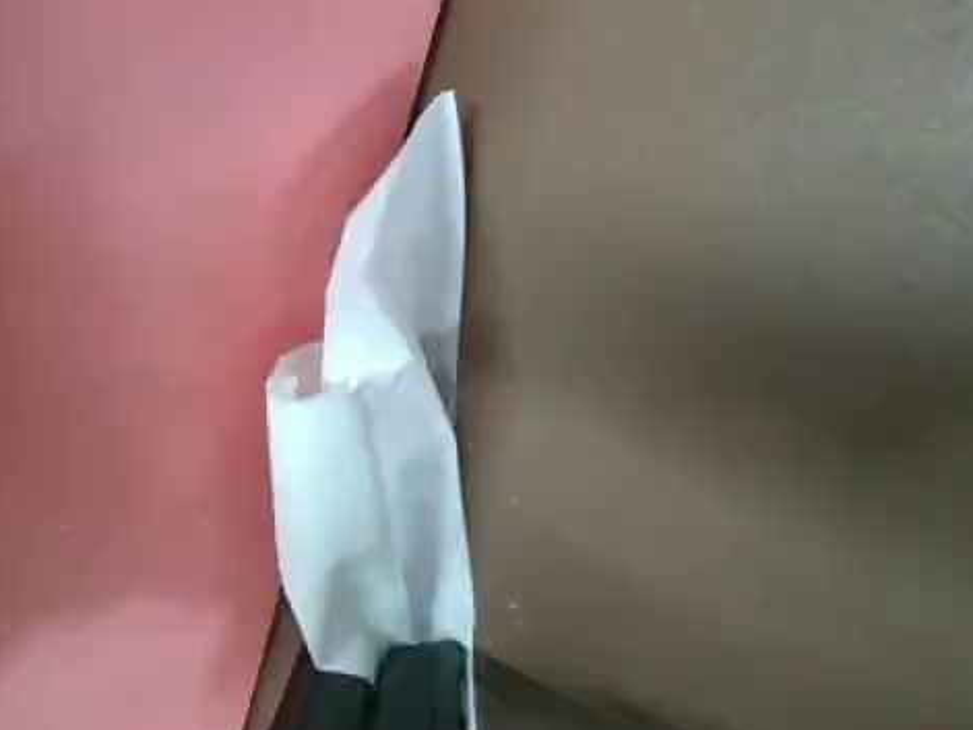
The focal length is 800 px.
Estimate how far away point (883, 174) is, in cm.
10.7
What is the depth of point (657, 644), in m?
0.140
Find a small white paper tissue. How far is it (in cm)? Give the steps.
Location: (362, 404)
Edge pixels: (363, 201), (374, 672)
Apparent size = sqrt((374 - 363)**2 + (672 - 201)**2) = 471 px
Actual size ~ 8.6 cm
Distance from the camera = focal length * actual size / apparent size = 800 * 8.6 / 471 = 14.6 cm
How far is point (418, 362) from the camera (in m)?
0.150
